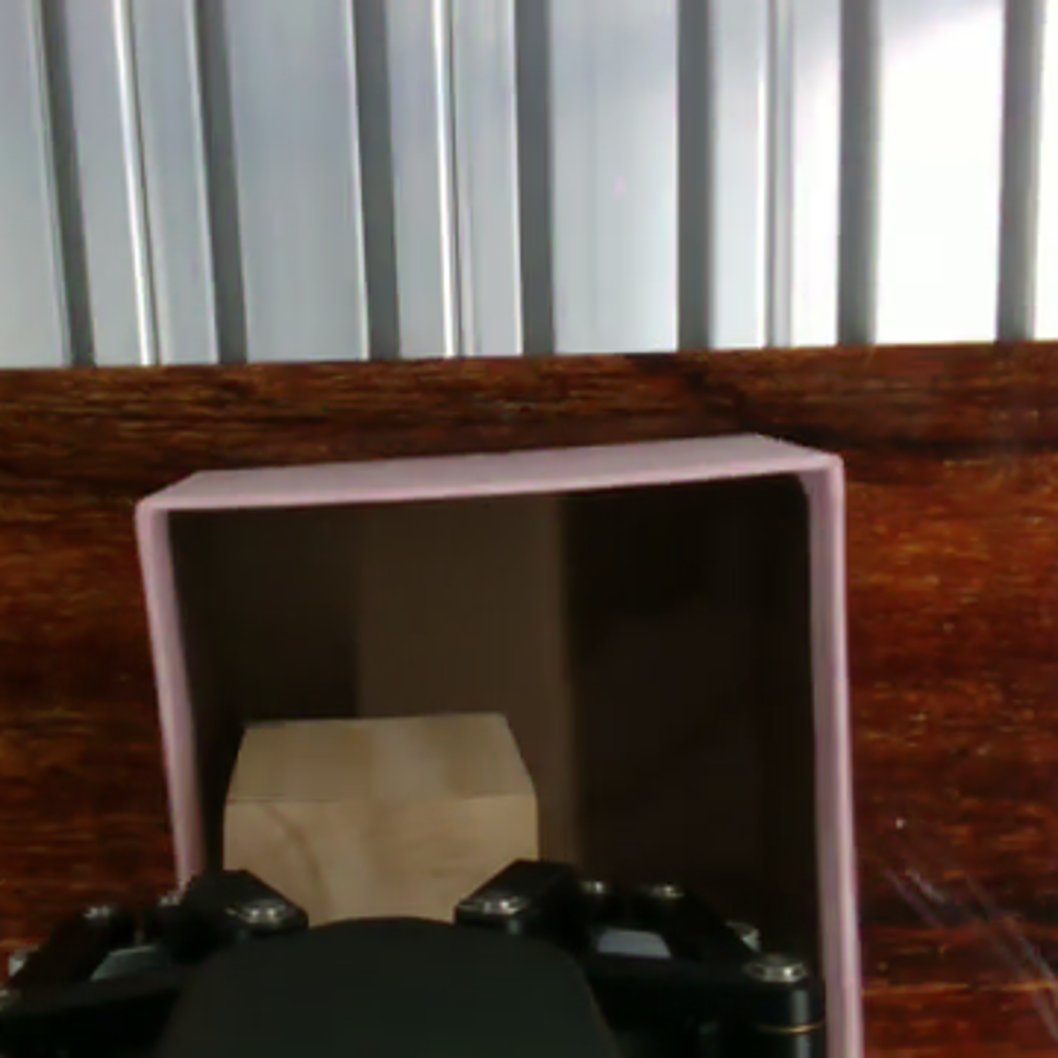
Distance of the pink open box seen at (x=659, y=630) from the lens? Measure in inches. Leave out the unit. 13.9
